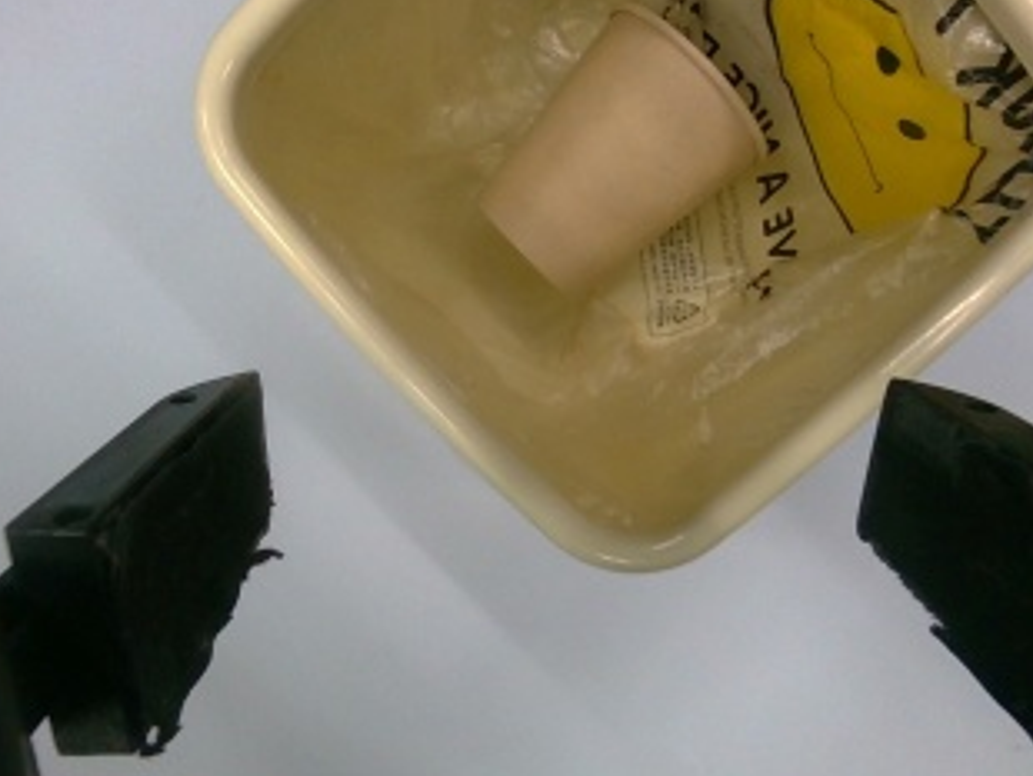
(1) Which direction, right or left, gets the yellow smiley over to the cup?
Solution: left
(2) Hey, can you tell me if the cup is narrower than 20 cm?
Solution: yes
